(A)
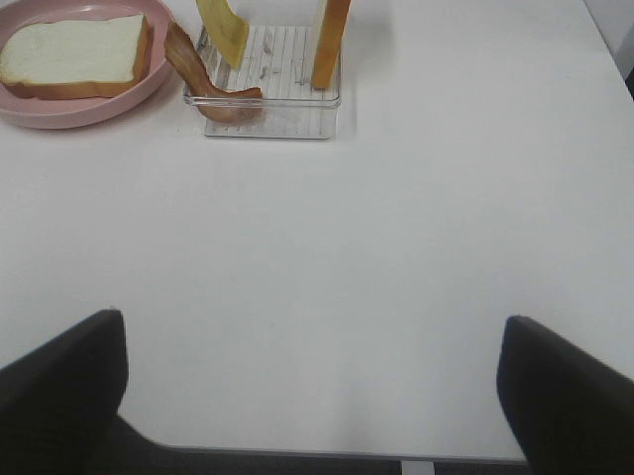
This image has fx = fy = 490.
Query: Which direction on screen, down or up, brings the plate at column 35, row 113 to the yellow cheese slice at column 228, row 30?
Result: up
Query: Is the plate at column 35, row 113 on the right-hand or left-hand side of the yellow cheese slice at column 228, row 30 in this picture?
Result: left
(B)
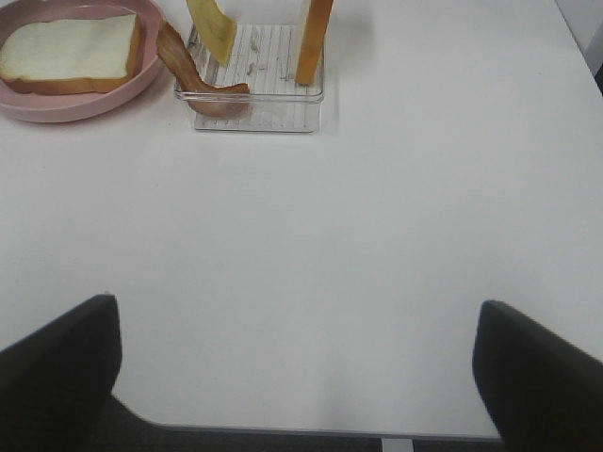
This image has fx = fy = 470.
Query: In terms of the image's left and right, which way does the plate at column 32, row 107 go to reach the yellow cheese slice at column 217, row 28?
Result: right
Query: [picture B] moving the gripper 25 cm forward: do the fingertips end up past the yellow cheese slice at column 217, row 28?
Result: no
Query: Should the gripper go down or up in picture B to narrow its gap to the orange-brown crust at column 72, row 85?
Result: up
